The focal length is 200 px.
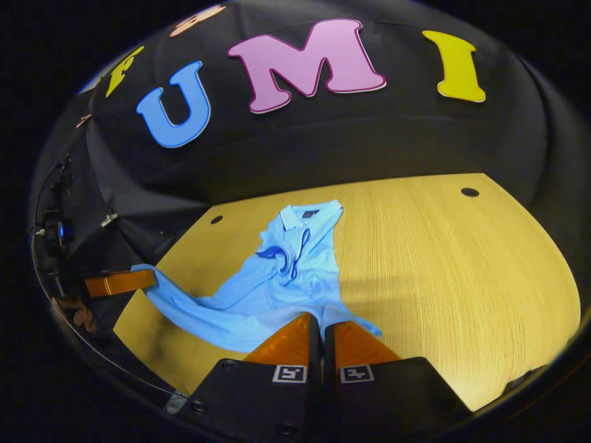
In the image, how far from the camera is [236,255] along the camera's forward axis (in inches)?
17.63

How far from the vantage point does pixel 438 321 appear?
16.8 centimetres

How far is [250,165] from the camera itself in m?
0.611

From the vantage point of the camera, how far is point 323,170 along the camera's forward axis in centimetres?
58.6

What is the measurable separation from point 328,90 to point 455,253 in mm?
499

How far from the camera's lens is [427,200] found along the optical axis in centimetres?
39.6

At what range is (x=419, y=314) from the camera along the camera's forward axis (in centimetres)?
19.1

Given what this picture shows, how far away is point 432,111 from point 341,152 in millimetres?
305

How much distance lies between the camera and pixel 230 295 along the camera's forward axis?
0.320m

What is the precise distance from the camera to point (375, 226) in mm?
383

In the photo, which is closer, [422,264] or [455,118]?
[422,264]

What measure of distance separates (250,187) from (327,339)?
2.149 feet

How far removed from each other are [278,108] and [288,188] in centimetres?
30.5

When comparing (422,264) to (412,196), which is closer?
(422,264)

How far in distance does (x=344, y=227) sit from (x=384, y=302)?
8.57 inches

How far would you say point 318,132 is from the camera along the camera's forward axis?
1.607 feet

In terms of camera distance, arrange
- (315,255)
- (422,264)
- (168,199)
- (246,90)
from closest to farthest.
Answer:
(422,264), (315,255), (246,90), (168,199)

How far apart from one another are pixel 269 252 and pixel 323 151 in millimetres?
362

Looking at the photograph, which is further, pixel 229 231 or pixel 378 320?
pixel 229 231

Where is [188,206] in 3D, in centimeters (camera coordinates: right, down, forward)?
(-47.7, -7.8, 78.6)

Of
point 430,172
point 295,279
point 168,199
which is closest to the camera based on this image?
point 295,279

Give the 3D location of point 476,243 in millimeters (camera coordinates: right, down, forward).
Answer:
(315, 43, 236)

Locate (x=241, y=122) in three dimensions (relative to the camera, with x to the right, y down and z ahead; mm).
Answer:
(-166, -324, 490)
